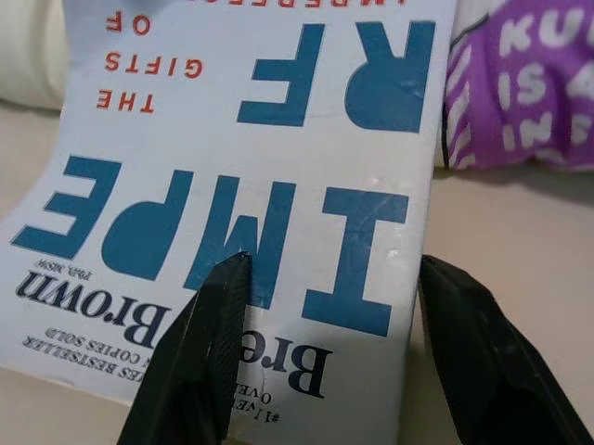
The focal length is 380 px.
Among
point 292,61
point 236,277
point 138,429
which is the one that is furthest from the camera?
point 292,61

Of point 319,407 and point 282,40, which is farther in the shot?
point 282,40

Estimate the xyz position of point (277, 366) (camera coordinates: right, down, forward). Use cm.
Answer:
(-0.5, 3.8, 9.7)

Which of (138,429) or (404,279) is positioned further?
(404,279)

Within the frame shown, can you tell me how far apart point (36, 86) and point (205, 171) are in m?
0.09

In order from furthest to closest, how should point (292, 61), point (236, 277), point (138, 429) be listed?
point (292, 61) > point (236, 277) > point (138, 429)

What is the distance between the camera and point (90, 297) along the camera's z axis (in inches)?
4.39

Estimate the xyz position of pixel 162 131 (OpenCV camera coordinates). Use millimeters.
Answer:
(-46, -30, 128)

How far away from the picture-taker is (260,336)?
0.10 metres

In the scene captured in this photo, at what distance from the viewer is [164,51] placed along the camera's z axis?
0.442ft

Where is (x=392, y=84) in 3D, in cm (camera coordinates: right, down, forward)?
(2.9, -4.1, 11.4)

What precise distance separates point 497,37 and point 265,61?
0.232 ft

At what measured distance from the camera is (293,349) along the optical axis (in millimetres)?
97

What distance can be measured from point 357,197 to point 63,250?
3.70 inches

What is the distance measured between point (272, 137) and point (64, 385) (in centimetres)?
9.2

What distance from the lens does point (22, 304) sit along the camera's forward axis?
0.372 ft

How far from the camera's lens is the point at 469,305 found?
7.9 centimetres

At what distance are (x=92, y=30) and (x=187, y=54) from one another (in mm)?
44

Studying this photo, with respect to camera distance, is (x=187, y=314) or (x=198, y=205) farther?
(x=198, y=205)

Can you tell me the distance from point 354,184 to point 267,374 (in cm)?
5.6

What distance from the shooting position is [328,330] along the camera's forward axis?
9.8 centimetres

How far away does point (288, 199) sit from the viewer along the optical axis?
11.2cm

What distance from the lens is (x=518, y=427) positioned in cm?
6.7
